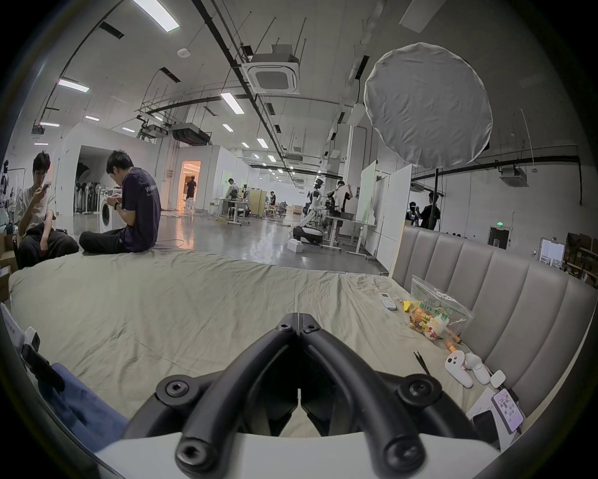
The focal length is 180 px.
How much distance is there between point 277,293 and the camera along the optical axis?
0.673 m

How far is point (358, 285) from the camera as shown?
2.815 ft

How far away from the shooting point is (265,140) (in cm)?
668.0

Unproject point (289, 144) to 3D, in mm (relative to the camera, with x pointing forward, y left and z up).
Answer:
(7106, 437, 4213)

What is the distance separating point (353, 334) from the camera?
0.472m

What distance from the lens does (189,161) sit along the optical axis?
5.970 meters

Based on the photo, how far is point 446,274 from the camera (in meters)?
0.551

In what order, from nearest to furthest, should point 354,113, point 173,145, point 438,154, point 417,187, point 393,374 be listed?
point 393,374
point 438,154
point 354,113
point 173,145
point 417,187

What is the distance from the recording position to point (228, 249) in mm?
2851

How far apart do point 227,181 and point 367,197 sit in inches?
221.28

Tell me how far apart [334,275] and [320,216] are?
3.380 m

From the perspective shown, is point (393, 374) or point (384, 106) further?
point (384, 106)

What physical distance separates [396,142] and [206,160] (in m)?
7.203

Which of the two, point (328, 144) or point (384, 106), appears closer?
point (384, 106)

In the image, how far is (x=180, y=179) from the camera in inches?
234.99

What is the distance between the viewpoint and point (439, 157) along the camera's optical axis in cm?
79.7

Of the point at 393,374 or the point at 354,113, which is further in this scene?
the point at 354,113

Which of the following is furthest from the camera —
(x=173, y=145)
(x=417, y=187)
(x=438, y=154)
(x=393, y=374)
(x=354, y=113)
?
(x=417, y=187)

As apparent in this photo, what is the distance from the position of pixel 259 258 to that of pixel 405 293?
7.194 ft

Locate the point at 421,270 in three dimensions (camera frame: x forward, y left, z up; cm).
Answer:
(71.7, -59.4, -15.0)

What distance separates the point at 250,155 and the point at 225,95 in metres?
3.944

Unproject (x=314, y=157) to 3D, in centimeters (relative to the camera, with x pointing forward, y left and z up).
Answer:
(704.2, -64.5, 351.4)

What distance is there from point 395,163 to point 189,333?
23.942 ft
